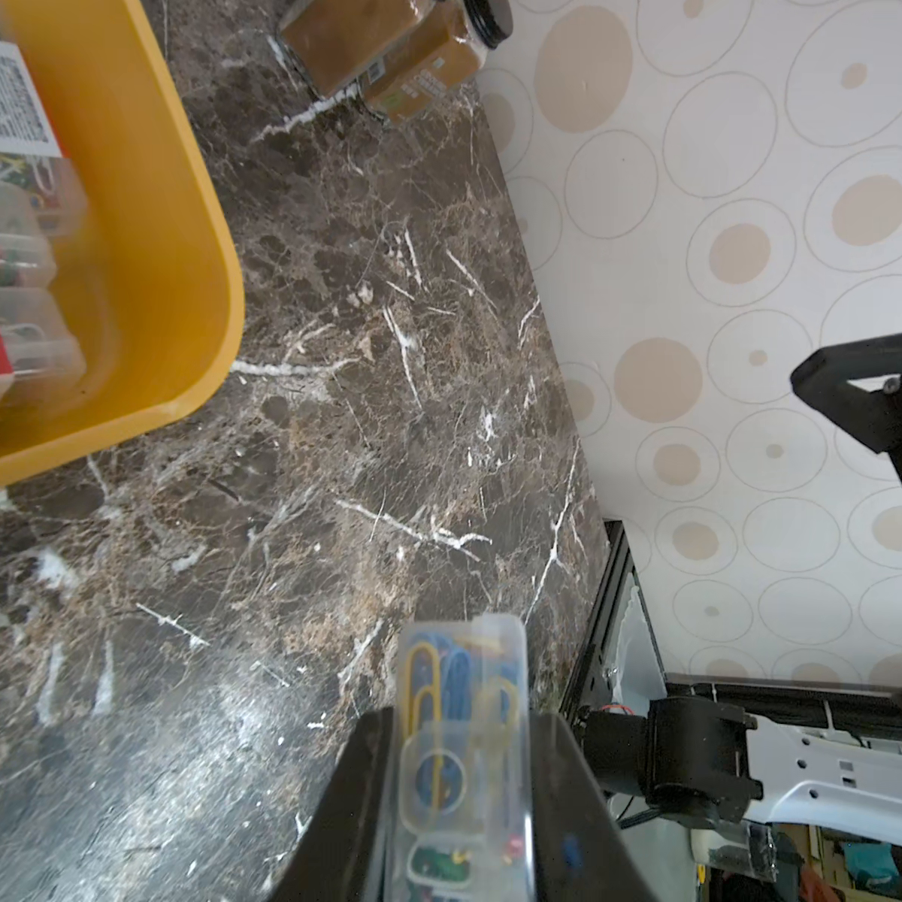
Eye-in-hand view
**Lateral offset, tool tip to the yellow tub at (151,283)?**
Laterally, the yellow tub at (151,283) lies away from the gripper tips by 11.3 centimeters left.

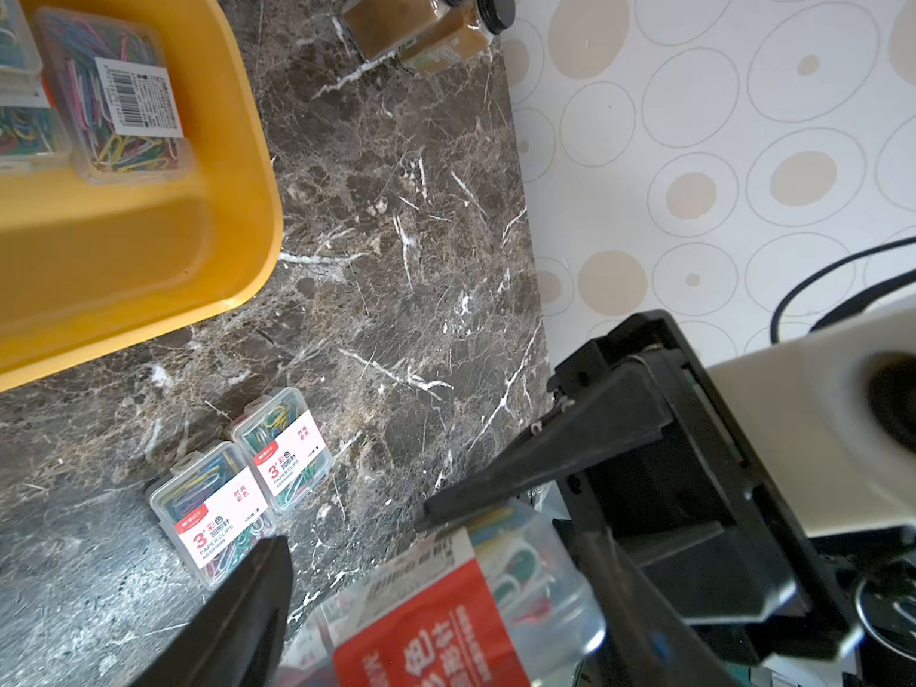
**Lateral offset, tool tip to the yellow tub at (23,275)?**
Laterally, the yellow tub at (23,275) lies away from the gripper tips by 19.1 centimeters left.

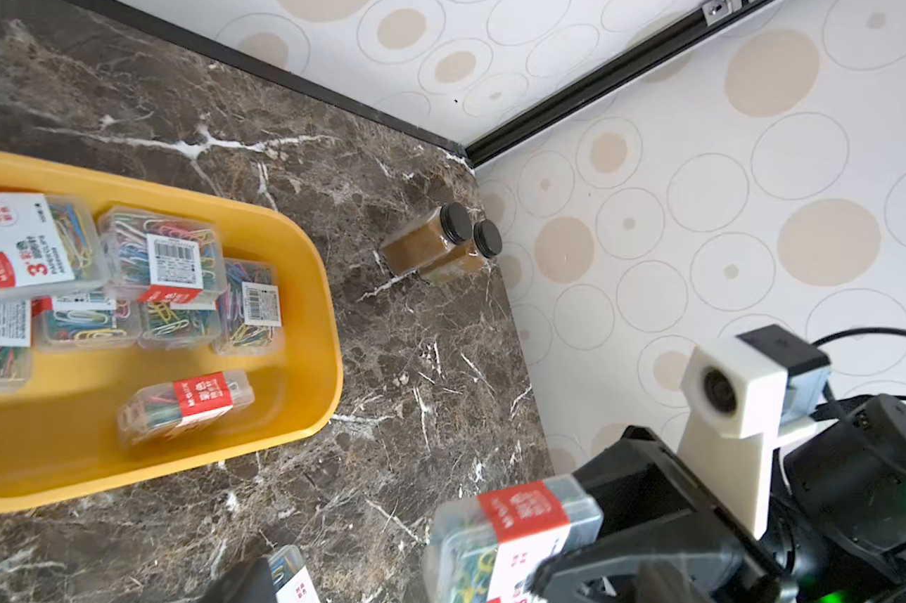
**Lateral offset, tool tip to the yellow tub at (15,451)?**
Laterally, the yellow tub at (15,451) lies away from the gripper tips by 23.7 centimeters left.

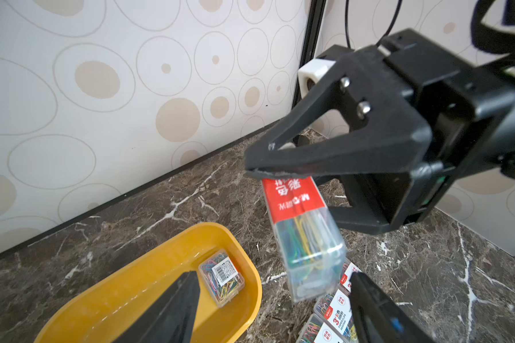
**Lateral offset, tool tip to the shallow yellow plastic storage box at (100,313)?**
Laterally, the shallow yellow plastic storage box at (100,313) lies away from the gripper tips by 24.1 centimeters left.

